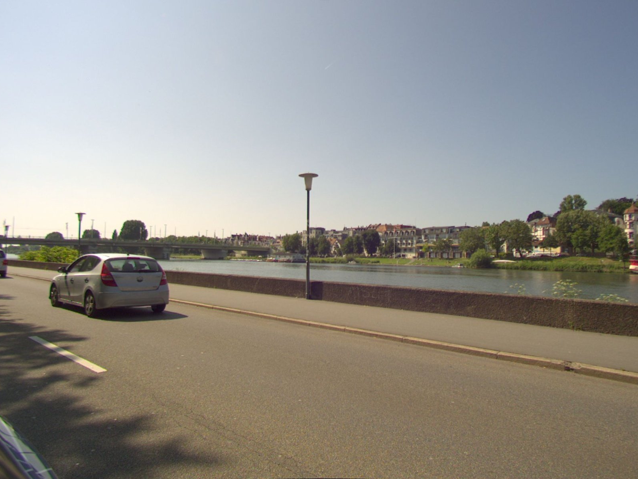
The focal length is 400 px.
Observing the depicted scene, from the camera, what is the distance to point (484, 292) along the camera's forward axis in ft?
31.0

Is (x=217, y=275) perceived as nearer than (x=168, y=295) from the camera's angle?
No

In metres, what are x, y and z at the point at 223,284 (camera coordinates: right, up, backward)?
(-3.77, -1.73, -15.87)

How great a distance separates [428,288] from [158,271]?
6614mm

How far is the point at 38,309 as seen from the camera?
10.8 metres

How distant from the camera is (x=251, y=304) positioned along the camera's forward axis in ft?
38.5

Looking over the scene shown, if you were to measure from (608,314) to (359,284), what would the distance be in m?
6.07

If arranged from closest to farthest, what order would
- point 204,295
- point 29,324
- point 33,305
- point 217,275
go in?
point 29,324 < point 33,305 < point 204,295 < point 217,275

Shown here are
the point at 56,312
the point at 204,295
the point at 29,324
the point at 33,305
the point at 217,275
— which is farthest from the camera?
the point at 217,275

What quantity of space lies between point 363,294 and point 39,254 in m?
40.2

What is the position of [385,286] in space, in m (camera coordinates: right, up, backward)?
(1.88, -1.29, -11.23)

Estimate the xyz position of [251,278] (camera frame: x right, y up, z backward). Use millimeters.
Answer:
(-2503, -1405, -14805)

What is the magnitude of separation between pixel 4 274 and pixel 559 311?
26738mm

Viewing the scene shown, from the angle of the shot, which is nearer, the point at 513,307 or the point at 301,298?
the point at 513,307

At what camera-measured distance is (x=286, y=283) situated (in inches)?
530

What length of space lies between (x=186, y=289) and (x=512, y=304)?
7.35m

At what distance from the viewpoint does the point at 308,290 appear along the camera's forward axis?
12.7m

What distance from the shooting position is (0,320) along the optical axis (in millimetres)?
8733

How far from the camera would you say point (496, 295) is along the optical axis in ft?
29.2

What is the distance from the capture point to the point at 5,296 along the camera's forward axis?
13.6 m

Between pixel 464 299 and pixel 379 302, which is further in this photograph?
pixel 379 302

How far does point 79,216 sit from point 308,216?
20.9 meters

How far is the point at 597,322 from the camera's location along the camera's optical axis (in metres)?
7.62
